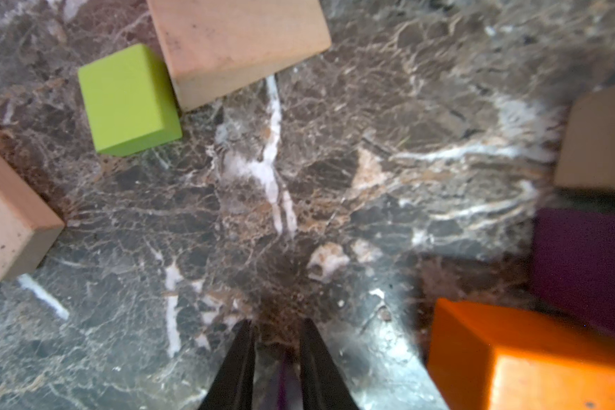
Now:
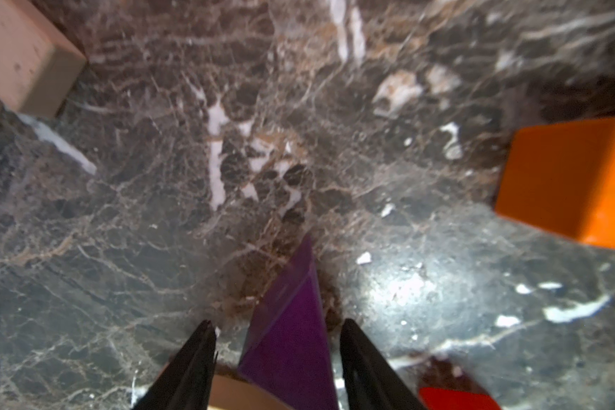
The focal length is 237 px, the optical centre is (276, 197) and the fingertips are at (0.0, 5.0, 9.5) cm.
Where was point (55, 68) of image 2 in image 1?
[34, 243]
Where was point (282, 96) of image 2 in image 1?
[228, 260]
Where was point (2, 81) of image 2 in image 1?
out of view
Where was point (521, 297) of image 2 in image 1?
out of view
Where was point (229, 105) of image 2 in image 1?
[183, 265]
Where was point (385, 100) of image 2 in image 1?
[317, 266]
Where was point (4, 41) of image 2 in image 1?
out of view
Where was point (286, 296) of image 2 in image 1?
out of view
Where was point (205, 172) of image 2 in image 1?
[163, 322]
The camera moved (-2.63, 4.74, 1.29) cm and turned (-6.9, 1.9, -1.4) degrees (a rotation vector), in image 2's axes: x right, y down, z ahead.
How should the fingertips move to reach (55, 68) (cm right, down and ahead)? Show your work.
Same point in image 1: (34, 243)
Lens distortion: small
With the camera's turn undone = (34, 243) rotated by (6.9, -1.9, 1.4) degrees = (20, 209)
Disparity in y = 209 - 68 = 141 px
Pixels from centre = 209 - 197 = 12 px
Depth = (focal length * move down - pixels from centre * move ahead) / disparity = (237 * 4.74 - 12 * 1.29) / 141 = (1123.38 - 15.48) / 141 = 1107.9 / 141 = 7.9 cm
Right of the camera: about -7.4 cm
Down from the camera: about -4.1 cm
Offset = (right, down, depth) - fingertips = (-7.4, -4.1, 7.9) - (0.0, 5.0, 9.5) = (-7.4, -9.1, -1.6) cm
Between the fingers? no
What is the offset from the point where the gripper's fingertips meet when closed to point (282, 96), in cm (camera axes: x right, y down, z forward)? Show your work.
Same point in image 1: (228, 260)
Lens distortion: small, but non-square pixels can throw off triangulation
Depth by eye: about 8.9 cm
Right of the camera: about 0.2 cm
Down from the camera: about -3.5 cm
Offset = (right, down, depth) - fingertips = (0.2, -3.5, 8.9) - (0.0, 5.0, 9.5) = (0.2, -8.5, -0.6) cm
Between the fingers? no
